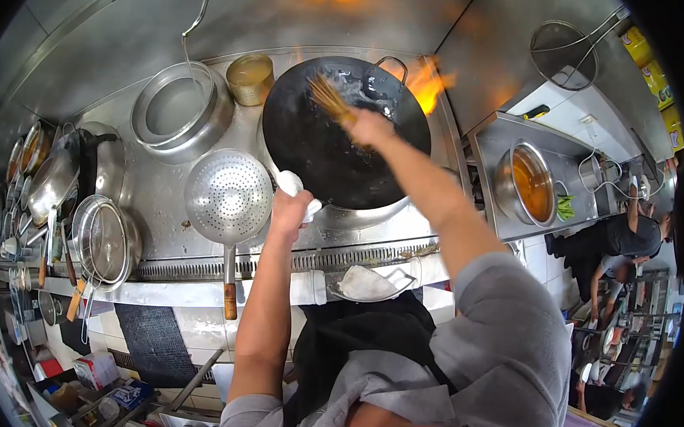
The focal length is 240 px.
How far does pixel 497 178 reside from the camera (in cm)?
66.1

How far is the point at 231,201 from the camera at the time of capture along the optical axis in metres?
0.64

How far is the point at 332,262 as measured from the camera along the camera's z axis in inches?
28.54

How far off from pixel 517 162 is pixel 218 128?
3.382ft

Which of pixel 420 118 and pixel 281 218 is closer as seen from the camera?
pixel 281 218

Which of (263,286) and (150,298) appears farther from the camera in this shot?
(150,298)

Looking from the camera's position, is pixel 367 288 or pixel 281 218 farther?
pixel 367 288

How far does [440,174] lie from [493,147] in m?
0.56

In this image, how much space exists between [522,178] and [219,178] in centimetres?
97.4

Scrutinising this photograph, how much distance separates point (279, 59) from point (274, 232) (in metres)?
0.75

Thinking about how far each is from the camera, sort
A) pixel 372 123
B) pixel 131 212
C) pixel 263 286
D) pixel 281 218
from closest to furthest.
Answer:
1. pixel 263 286
2. pixel 281 218
3. pixel 372 123
4. pixel 131 212

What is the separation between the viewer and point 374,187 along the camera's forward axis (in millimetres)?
615

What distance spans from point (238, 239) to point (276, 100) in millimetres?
378

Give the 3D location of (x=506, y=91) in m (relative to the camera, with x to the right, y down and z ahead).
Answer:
(0.549, -0.403, 0.583)

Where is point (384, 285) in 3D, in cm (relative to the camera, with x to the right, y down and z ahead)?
(11.7, 19.3, 62.6)

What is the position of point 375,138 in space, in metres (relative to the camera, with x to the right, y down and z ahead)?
(0.072, -0.157, 0.489)

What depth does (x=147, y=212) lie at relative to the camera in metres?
0.64

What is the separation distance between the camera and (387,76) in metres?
0.63

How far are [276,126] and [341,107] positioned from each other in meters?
0.17

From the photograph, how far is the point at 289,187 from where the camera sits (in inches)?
18.00

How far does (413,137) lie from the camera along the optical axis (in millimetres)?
637

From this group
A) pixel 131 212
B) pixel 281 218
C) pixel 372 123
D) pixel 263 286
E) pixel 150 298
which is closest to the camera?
pixel 263 286

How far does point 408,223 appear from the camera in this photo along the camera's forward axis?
139.5 centimetres
